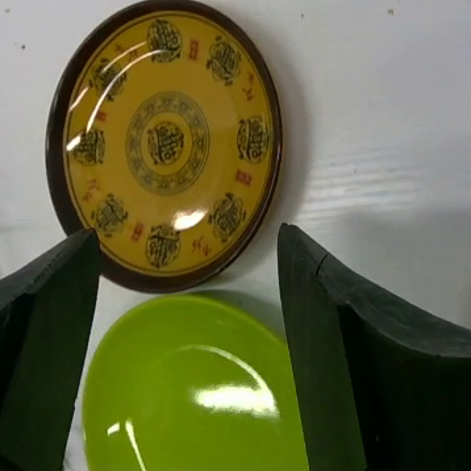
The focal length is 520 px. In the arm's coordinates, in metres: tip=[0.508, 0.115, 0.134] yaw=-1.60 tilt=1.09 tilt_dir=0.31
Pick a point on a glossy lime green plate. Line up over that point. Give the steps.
Glossy lime green plate: at (191, 401)
Spot straight below the gripper: (317, 236)
Gap right in the image ≈ -0.072 m
Gap up in the image ≈ -0.083 m
Image right, in the arm's axes = (cos(yaw), sin(yaw)) = (cos(-1.60), sin(-1.60)) = (-0.029, -1.000)
Image up, in the arm's axes = (-sin(yaw), cos(yaw)) = (1.000, -0.029)
Move = gap right · image right + gap up · image up = -0.072 · (-0.029, -1.000) + (-0.083) · (1.000, -0.029) = (-0.081, 0.074) m
Goal = tip + move = (0.508, 0.115) + (-0.081, 0.074) = (0.427, 0.189) m
Length of the move = √((-0.081)² + 0.074²) = 0.110 m
Lined up before moving (within 0.02 m)? 0.110 ≥ 0.02, so no
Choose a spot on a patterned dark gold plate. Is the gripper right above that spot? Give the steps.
Patterned dark gold plate: at (165, 134)
Spot straight below the gripper: (317, 236)
Gap right in the image ≈ -0.081 m
Gap up in the image ≈ 0.054 m
Image right, in the arm's axes = (cos(yaw), sin(yaw)) = (cos(-1.60), sin(-1.60)) = (-0.029, -1.000)
Image up, in the arm's axes = (-sin(yaw), cos(yaw)) = (1.000, -0.029)
Move = gap right · image right + gap up · image up = -0.081 · (-0.029, -1.000) + 0.054 · (1.000, -0.029) = (0.056, 0.079) m
Goal = tip + move = (0.508, 0.115) + (0.056, 0.079) = (0.564, 0.194) m
Length of the move = √(0.056² + 0.079²) = 0.097 m
Lined up (within 0.02 m)? 0.097 ≥ 0.02, so no
